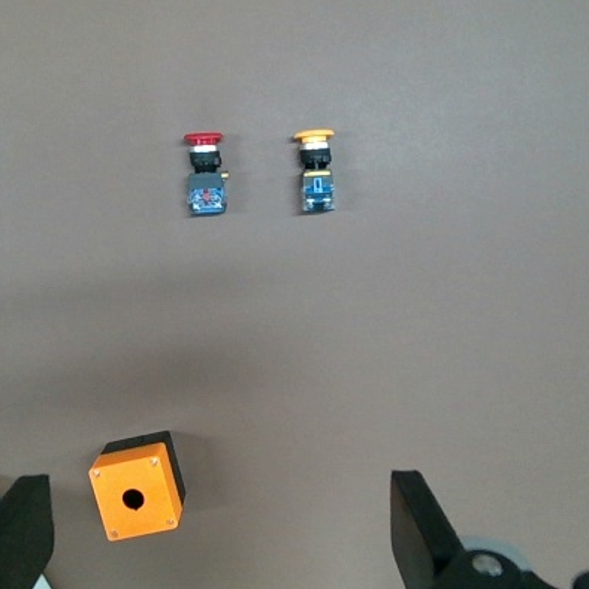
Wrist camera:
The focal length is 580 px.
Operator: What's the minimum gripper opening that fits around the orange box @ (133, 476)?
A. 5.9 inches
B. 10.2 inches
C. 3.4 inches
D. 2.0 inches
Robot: C.
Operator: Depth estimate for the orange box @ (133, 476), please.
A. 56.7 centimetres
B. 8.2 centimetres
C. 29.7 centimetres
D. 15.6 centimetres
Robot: A.
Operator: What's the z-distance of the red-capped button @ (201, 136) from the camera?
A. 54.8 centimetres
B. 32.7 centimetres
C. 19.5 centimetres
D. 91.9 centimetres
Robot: A.
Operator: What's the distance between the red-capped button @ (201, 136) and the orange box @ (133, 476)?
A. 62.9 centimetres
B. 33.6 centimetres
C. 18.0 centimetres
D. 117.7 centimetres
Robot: B.
